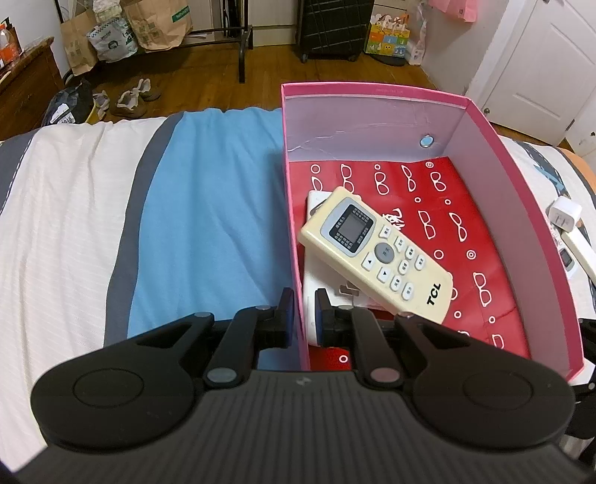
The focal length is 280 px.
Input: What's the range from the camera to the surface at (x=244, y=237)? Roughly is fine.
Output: roughly 257 mm
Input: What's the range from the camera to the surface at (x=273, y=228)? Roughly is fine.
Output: roughly 265 mm
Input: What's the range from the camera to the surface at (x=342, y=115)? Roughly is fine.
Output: roughly 255 mm
